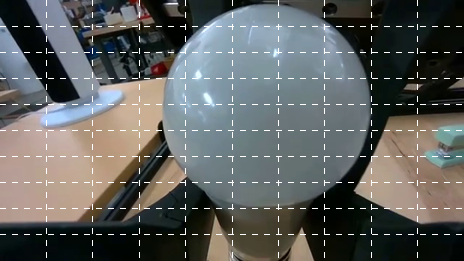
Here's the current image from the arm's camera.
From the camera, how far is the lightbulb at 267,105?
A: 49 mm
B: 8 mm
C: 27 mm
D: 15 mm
A
